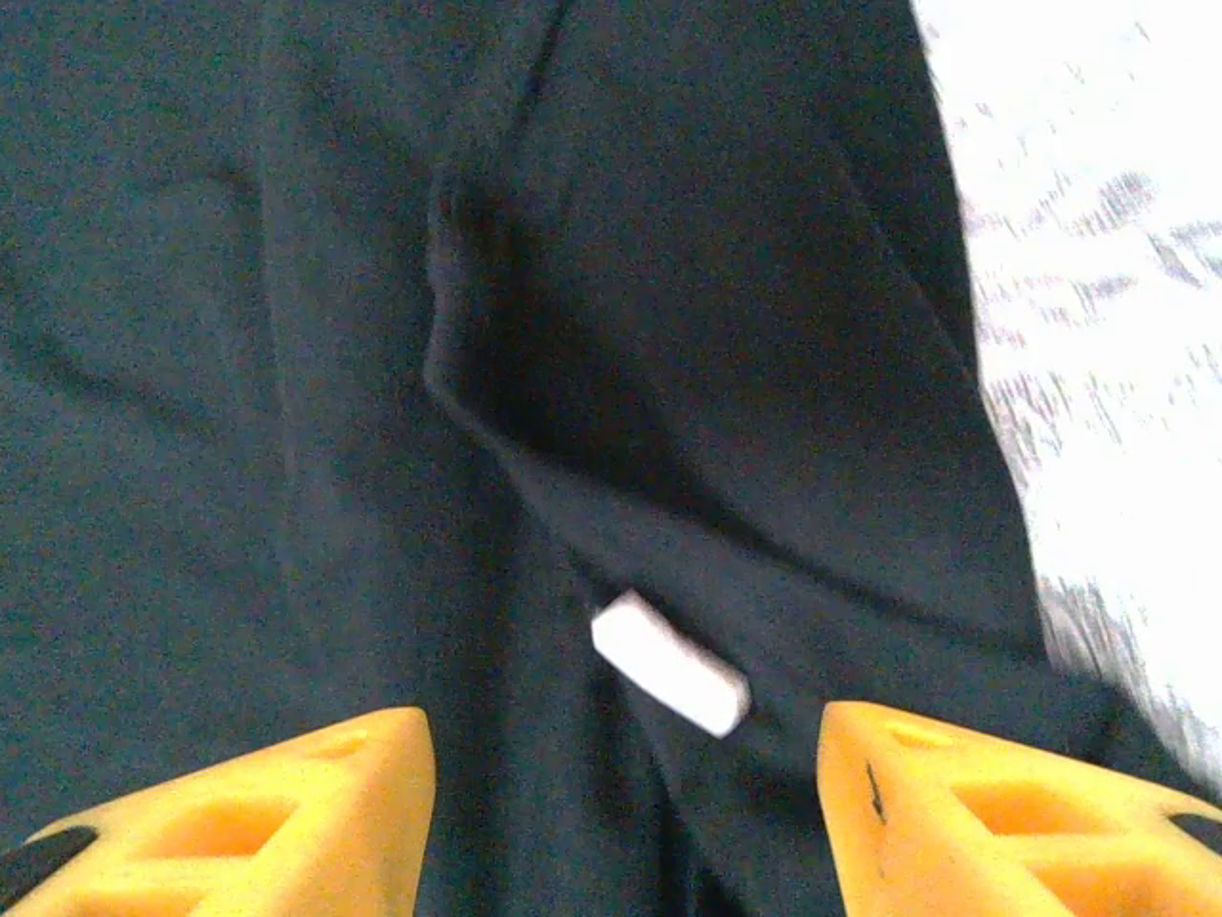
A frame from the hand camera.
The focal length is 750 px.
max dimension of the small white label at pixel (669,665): 37 mm
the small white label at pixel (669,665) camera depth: 155 mm
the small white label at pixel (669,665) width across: 15 mm
